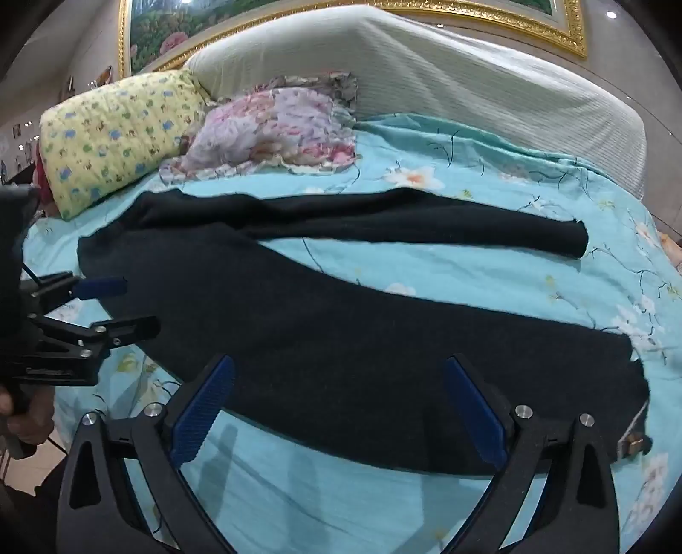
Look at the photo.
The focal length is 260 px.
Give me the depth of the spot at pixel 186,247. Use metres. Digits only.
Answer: 0.250
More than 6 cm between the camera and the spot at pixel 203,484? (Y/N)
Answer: Y.
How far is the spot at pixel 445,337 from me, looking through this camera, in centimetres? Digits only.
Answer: 15.4
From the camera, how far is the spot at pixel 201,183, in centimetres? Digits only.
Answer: 46.1
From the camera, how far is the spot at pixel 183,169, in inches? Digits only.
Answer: 19.9
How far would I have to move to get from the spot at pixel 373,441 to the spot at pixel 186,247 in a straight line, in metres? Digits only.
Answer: 0.259
